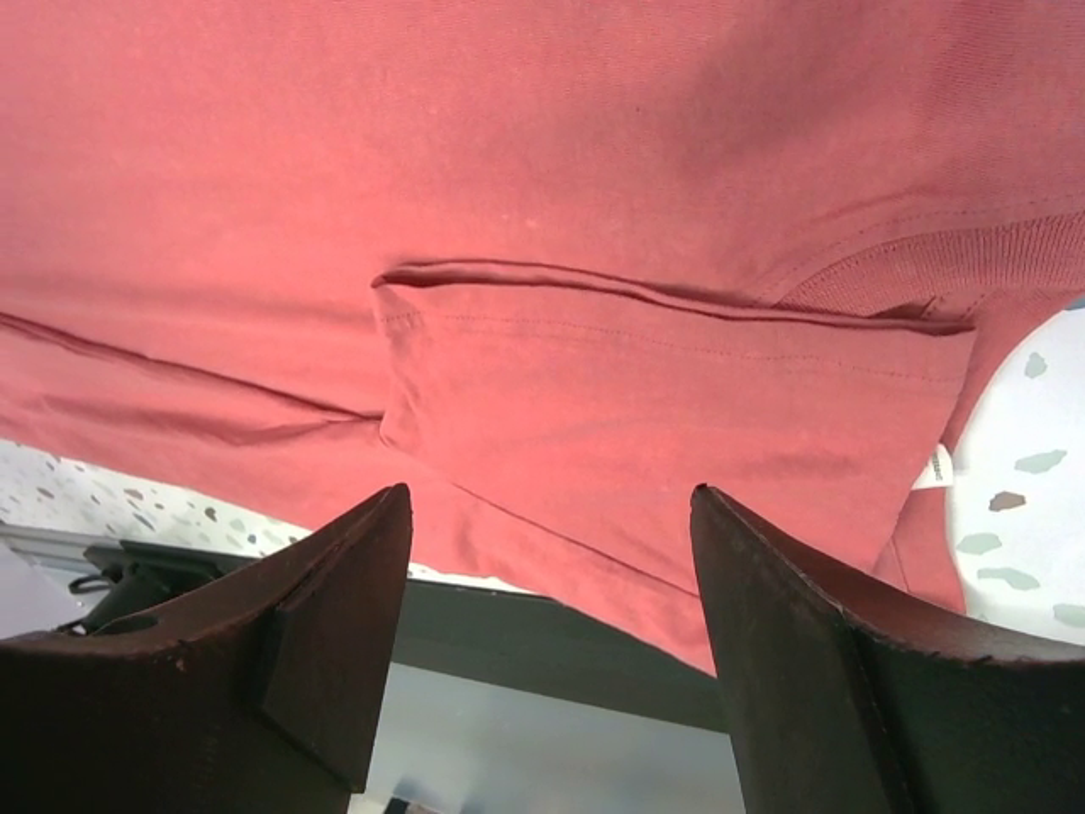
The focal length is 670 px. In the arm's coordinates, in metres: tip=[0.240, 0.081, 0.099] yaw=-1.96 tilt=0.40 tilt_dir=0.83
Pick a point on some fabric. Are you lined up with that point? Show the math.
Fabric: at (551, 263)
Spot straight below the gripper: (658, 291)
Error right in the picture ≈ -0.038 m
Error up in the picture ≈ 0.002 m
Picture right, in the arm's axes = (cos(yaw), sin(yaw)) = (cos(-1.96), sin(-1.96)) = (-0.379, -0.925)
Picture up, in the arm's axes = (-sin(yaw), cos(yaw)) = (0.925, -0.379)
Move = error right × picture right + error up × picture up = -0.038 × (-0.379, -0.925) + 0.002 × (0.925, -0.379) = (0.016, 0.034) m
Goal = tip + move = (0.240, 0.081) + (0.016, 0.034) = (0.256, 0.115) m
Distance to move = √(0.016² + 0.034²) = 0.038 m
Lined up (within 0.02 m)? 0.038 ≥ 0.02, so no
